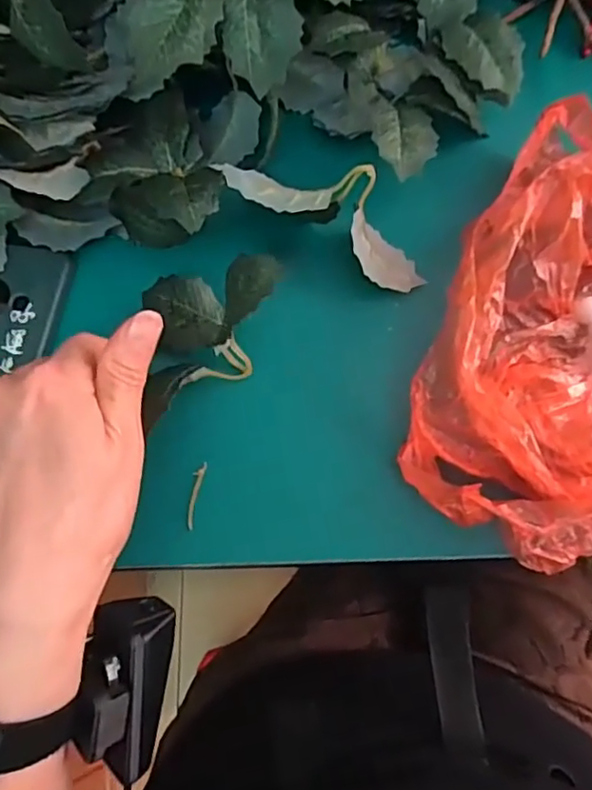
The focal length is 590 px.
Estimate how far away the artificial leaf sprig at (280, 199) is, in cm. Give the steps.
Opposite edges: (215, 163), (411, 291)
True size ~ 12.4 cm
Size in pixels = sqrt((411 - 215)**2 + (291 - 163)**2) = 234 px
Depth = focal length * true size / size in pixels = 590 * 12.4 / 234 = 31.3 cm
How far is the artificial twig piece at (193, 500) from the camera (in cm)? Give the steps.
Opposite edges: (204, 462), (188, 530)
True size ~ 3.5 cm
Size in pixels = sqrt((204 - 188)**2 + (530 - 462)**2) = 70 px
Depth = focal length * true size / size in pixels = 590 * 3.5 / 70 = 29.5 cm
